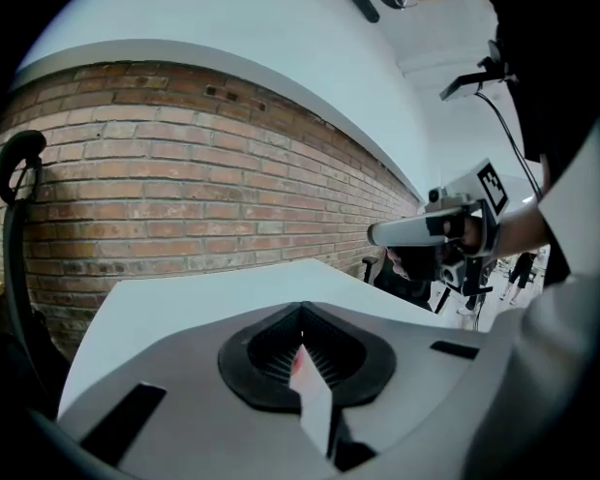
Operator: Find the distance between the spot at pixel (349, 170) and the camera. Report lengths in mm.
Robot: 781 mm
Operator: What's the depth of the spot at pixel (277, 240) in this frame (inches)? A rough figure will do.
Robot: 23 in
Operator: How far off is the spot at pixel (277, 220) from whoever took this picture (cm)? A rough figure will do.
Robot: 57 cm
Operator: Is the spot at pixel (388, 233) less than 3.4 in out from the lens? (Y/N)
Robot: N
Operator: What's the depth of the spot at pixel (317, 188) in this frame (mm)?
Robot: 660 mm
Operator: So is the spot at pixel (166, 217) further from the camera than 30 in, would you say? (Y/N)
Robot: N
